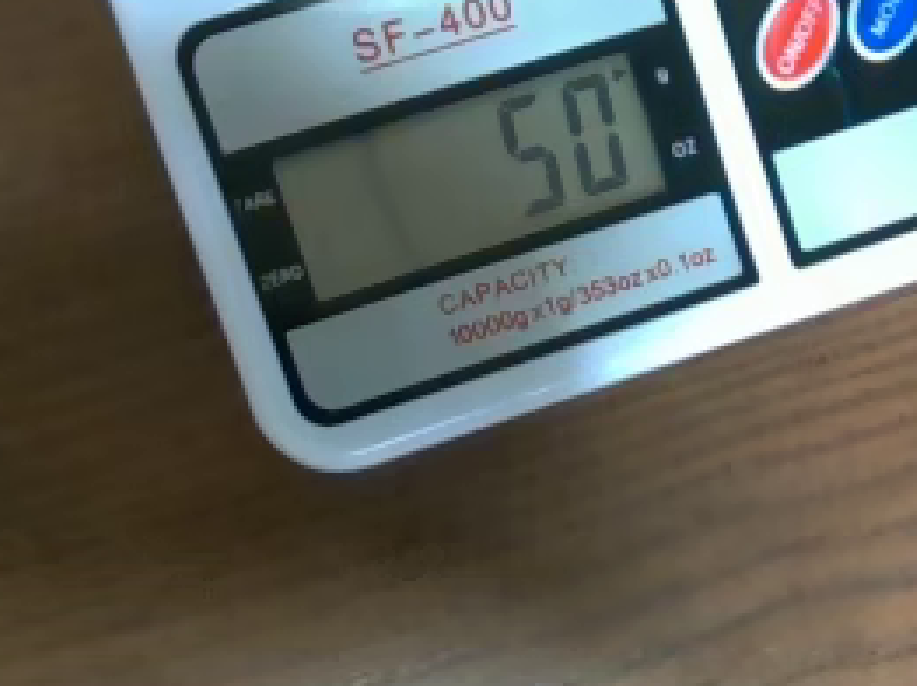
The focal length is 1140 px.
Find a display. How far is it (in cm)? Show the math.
Position in the image: (526, 159)
Edges: (296, 232), (646, 119)
Apparent span = √((646 - 296)² + (232 - 119)²) = 368 px
Physical span ≈ 5.0 cm
Distance = focal length × physical span / apparent span = 1140 × 5.0 / 368 = 15.5 cm
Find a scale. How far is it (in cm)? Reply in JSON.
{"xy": [586, 113], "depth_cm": 15.5}
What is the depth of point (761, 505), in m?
0.174
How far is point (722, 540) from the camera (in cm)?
17.3
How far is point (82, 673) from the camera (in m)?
0.162
